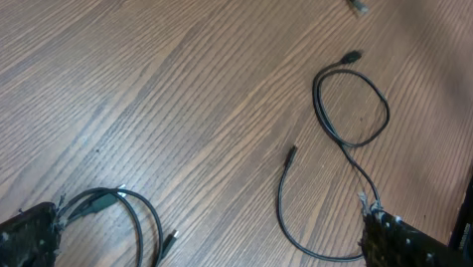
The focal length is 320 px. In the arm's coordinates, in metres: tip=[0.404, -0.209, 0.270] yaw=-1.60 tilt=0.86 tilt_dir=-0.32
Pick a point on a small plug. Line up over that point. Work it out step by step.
Small plug: pixel (171, 237)
Spot straight below the gripper: (131, 226)
Offset right in the image ≈ 0.042 m
Offset up in the image ≈ -0.011 m
Image right, in the arm's axes = (cos(yaw), sin(yaw)) = (cos(-1.60), sin(-1.60)) = (-0.029, -1.000)
Image up, in the arm's axes = (-sin(yaw), cos(yaw)) = (1.000, -0.029)
Move = offset right · image right + offset up · image up = 0.042 · (-0.029, -1.000) + (-0.011) · (1.000, -0.029) = (-0.012, -0.042) m
New position = tip + move = (0.404, -0.209) + (-0.012, -0.042) = (0.392, -0.251) m
Length of the move = √((-0.012)² + (-0.042)²) = 0.044 m
Lined up before the move (within 0.02 m)? 0.044 ≥ 0.02, so no
